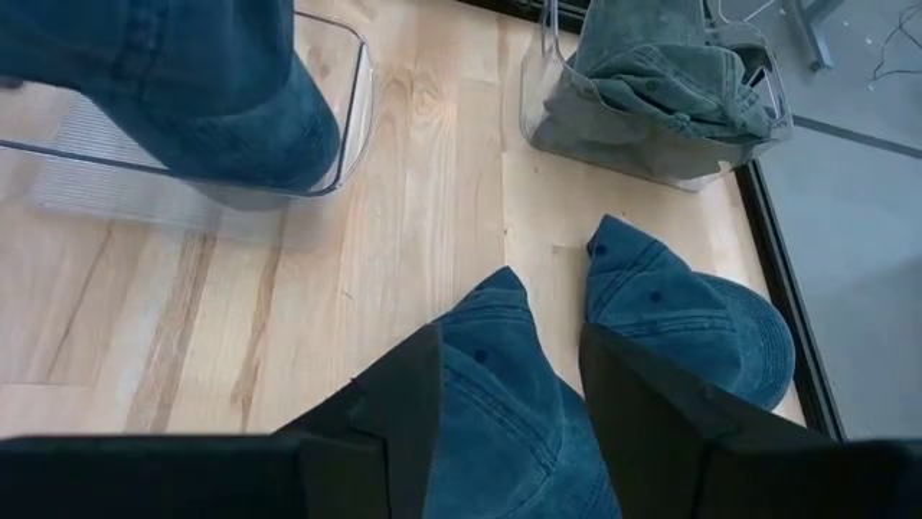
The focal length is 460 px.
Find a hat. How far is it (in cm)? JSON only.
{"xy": [689, 315], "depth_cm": 36.9}
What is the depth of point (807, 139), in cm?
211.9
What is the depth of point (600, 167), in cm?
50.0
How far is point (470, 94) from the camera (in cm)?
49.1
